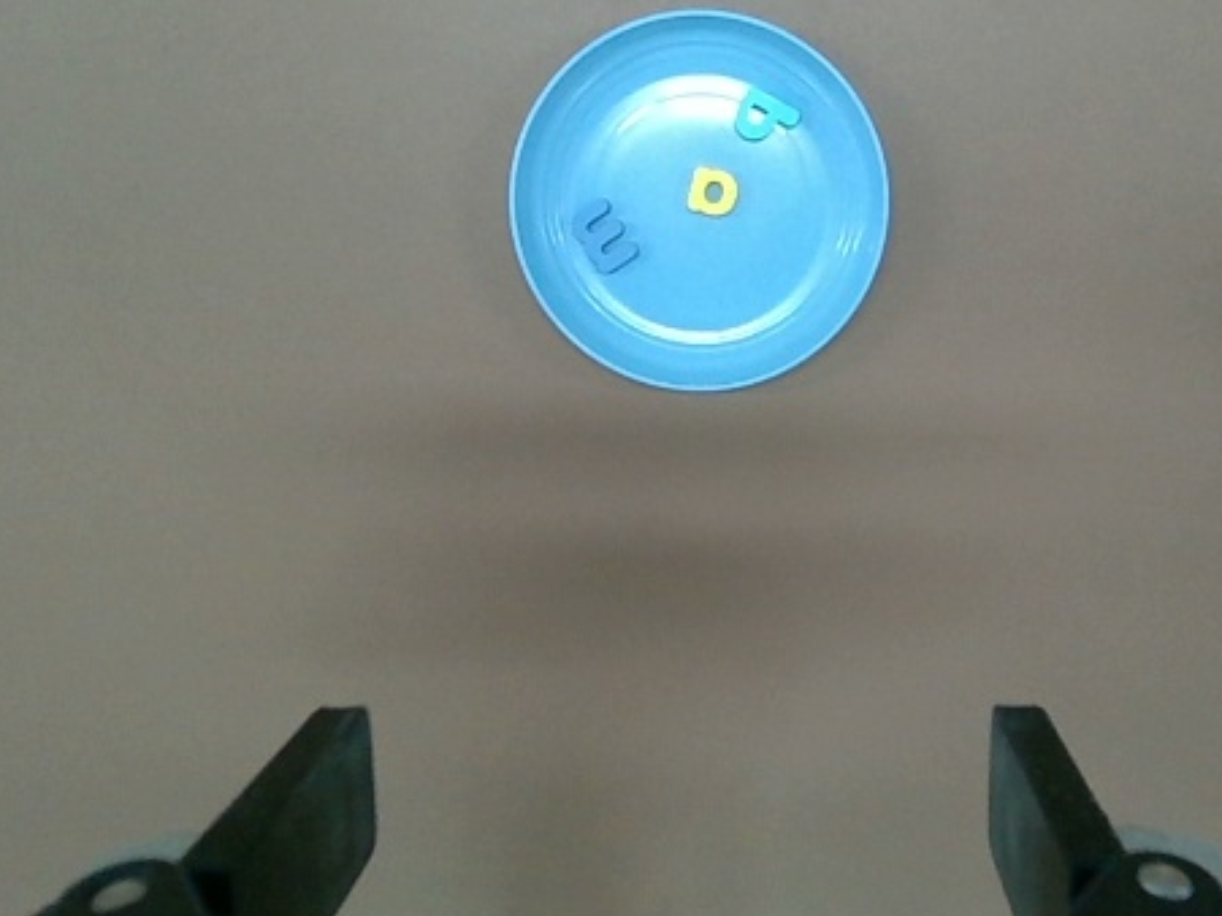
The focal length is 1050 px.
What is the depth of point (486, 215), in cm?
56.5
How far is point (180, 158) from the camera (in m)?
0.553
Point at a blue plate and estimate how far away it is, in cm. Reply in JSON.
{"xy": [689, 307], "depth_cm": 56.9}
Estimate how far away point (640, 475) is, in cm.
59.1
